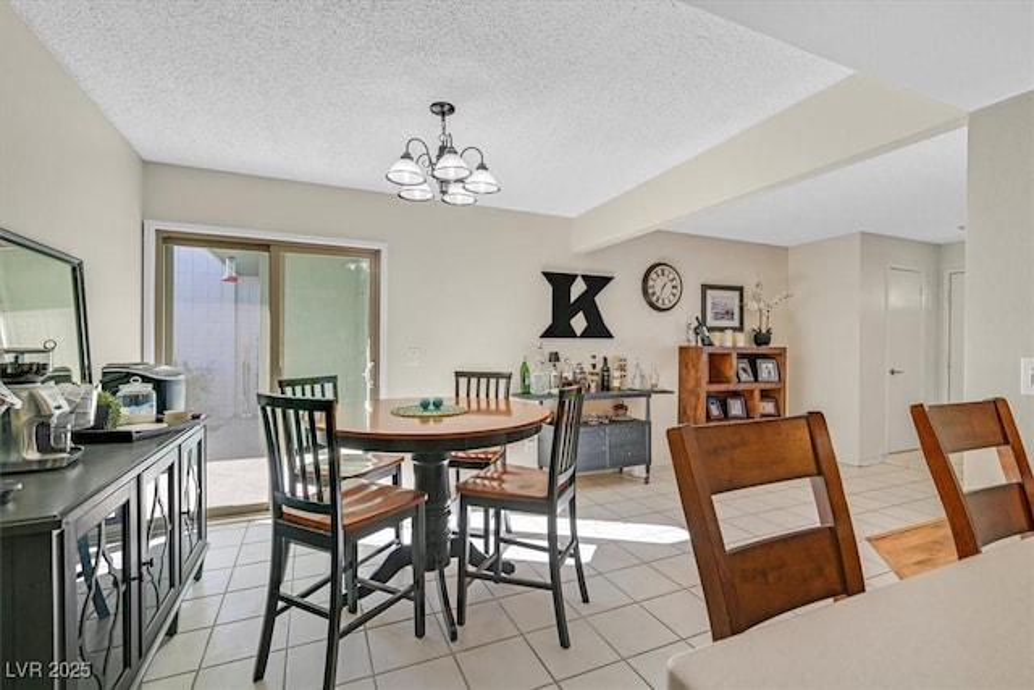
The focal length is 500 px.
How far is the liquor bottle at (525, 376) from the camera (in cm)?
429.3
